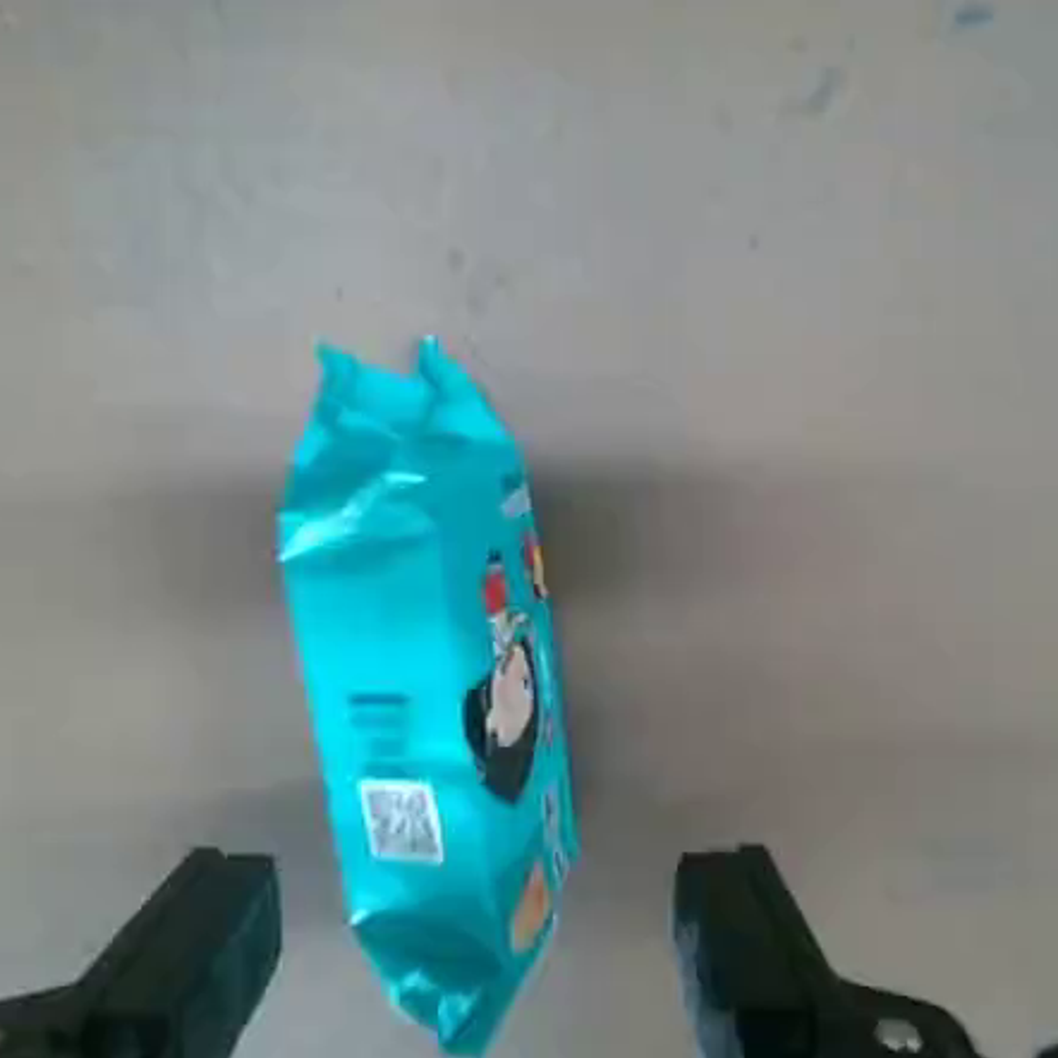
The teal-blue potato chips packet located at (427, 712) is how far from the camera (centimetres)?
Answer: approx. 15.9cm
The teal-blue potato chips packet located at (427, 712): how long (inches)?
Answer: approx. 4.8in
